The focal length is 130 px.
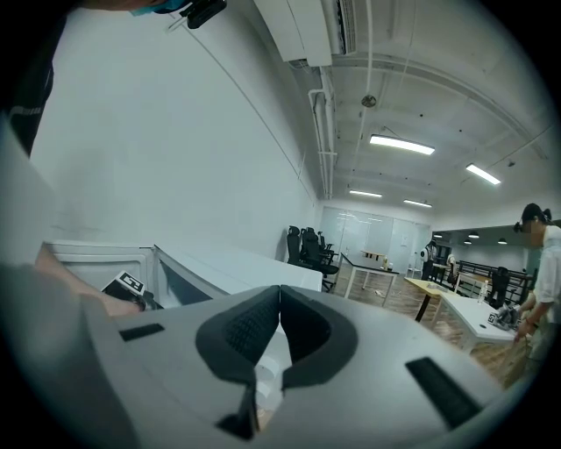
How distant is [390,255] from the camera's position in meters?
4.07

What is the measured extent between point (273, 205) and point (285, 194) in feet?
1.43

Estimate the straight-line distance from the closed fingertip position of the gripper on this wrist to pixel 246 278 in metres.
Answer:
0.18

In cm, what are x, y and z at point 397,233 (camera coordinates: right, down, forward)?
(444.0, 41.9, 400.8)

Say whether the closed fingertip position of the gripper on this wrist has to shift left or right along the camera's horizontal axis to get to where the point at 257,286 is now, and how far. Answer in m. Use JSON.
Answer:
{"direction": "left", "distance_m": 0.036}

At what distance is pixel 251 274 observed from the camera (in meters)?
0.29

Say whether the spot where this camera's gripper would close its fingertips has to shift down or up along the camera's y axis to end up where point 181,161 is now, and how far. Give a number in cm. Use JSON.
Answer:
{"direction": "up", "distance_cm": 38.2}

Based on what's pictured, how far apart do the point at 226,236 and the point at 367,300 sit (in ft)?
8.89

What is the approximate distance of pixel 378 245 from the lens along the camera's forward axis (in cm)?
430.3

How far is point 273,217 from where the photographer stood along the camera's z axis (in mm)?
1827

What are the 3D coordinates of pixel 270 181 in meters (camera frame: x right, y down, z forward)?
(-0.110, -0.491, 1.557)

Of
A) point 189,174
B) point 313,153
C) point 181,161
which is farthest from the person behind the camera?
point 313,153

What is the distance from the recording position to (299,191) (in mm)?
2744

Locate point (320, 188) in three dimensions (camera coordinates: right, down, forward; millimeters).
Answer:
(1723, -1420, 5366)

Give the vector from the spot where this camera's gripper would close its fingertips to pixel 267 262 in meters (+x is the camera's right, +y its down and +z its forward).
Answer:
(-0.030, 0.074, 0.303)

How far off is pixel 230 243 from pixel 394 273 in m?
2.20

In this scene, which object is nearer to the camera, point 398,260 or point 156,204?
point 156,204

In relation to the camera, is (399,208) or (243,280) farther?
(399,208)

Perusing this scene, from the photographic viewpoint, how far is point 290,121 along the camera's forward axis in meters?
1.73

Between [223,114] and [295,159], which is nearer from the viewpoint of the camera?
[223,114]

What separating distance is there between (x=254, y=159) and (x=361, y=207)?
4.94 m

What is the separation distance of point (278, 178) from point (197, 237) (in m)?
1.29

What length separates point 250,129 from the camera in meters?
1.02

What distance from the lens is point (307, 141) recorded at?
2676 millimetres

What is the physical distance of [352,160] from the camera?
154.27 inches

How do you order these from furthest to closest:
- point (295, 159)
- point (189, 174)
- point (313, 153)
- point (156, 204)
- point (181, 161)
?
point (313, 153)
point (295, 159)
point (189, 174)
point (181, 161)
point (156, 204)

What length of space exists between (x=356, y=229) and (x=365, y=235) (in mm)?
440
